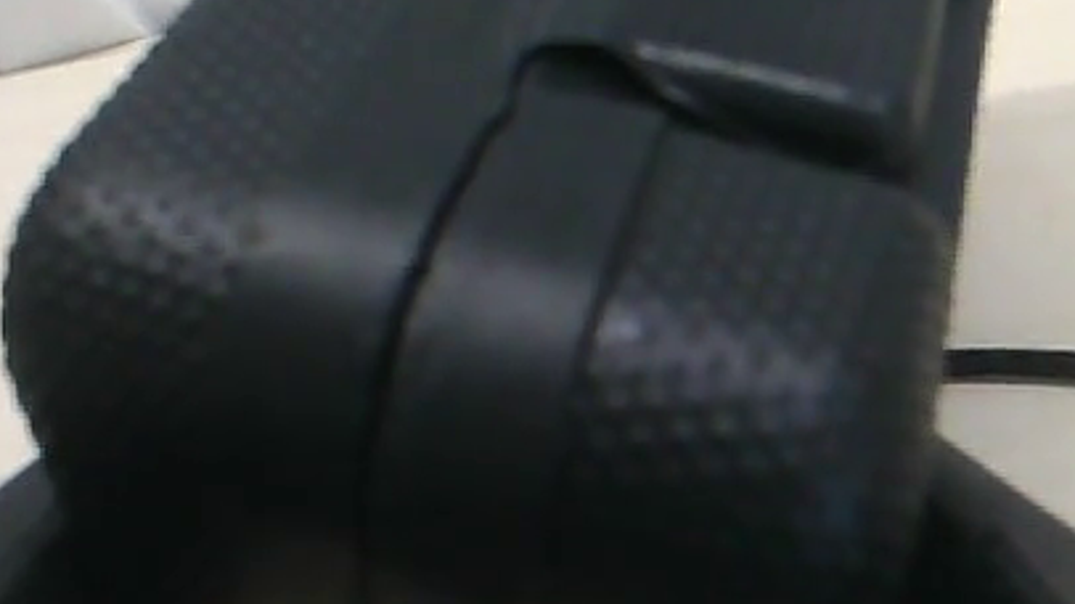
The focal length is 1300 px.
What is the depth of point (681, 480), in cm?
6.4
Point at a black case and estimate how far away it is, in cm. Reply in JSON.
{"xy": [475, 305], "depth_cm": 6.6}
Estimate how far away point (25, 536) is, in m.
0.09
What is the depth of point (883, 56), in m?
0.07
